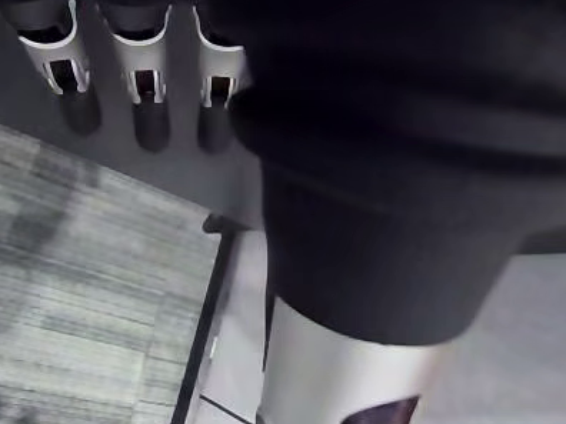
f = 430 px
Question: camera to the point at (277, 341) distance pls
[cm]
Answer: Around 8.8 centimeters.

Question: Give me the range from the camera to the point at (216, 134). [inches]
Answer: About 5.8 inches from the camera.

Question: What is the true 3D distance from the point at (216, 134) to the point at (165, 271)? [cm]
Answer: About 55.1 centimeters.

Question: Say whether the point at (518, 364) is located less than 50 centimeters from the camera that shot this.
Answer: Yes.

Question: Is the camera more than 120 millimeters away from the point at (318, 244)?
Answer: No.

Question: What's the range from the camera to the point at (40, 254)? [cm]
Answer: The point at (40, 254) sits about 55.8 centimeters away.

